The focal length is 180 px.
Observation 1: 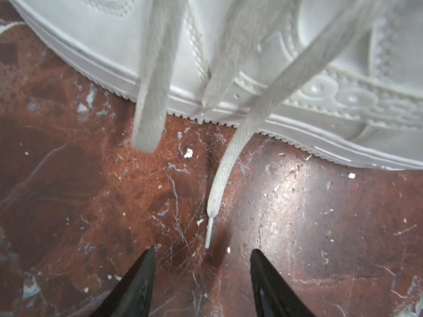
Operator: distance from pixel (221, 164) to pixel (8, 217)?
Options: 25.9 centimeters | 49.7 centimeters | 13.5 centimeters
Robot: 13.5 centimeters
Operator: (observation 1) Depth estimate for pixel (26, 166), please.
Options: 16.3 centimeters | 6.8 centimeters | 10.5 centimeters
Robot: 10.5 centimeters
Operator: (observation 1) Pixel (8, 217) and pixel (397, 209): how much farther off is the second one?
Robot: 2.9 centimeters
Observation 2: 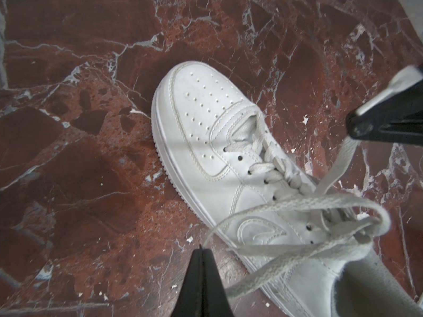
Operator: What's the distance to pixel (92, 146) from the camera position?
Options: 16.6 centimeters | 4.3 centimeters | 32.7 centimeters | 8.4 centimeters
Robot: 16.6 centimeters
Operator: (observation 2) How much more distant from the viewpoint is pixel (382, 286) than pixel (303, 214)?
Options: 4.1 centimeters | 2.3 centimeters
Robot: 2.3 centimeters
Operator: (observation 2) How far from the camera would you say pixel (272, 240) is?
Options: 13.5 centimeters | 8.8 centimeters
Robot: 13.5 centimeters
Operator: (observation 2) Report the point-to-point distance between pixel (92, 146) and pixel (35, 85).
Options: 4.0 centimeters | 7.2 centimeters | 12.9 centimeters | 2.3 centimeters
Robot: 7.2 centimeters
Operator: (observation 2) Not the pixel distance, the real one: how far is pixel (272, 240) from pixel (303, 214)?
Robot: 3.0 centimeters
